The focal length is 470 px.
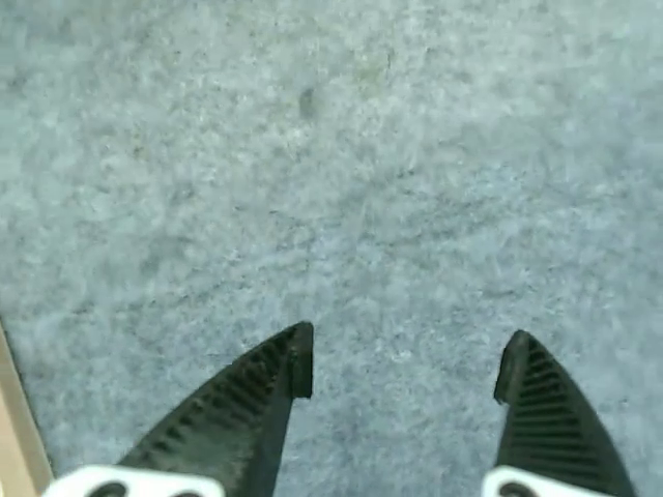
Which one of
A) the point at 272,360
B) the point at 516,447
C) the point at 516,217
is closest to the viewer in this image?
the point at 516,447

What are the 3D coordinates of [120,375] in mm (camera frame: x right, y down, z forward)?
(-70, 40, 149)

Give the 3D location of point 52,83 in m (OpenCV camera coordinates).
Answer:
(-0.099, -0.056, 0.159)

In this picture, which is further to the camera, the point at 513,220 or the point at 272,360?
the point at 513,220

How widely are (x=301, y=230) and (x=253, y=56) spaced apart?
59mm

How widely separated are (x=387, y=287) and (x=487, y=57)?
3.06 inches

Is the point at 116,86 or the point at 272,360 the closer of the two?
the point at 272,360

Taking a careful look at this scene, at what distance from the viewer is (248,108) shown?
0.151 metres

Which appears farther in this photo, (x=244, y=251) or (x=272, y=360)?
(x=244, y=251)

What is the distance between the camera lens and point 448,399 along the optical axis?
0.139m

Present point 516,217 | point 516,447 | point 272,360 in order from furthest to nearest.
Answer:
point 516,217
point 272,360
point 516,447

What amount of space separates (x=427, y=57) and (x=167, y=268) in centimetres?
10.6

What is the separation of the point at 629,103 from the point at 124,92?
0.522ft

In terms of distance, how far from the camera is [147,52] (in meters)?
0.157

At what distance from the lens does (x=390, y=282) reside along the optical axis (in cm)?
14.3

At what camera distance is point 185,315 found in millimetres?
148

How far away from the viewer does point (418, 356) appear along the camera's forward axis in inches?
5.54

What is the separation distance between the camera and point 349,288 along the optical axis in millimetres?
144

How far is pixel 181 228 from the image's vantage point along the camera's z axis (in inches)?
5.92

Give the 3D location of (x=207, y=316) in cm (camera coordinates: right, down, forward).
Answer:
(-4.2, 2.1, 14.8)

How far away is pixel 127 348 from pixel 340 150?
0.092 metres

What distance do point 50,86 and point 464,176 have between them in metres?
0.142

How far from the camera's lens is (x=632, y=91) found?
140mm
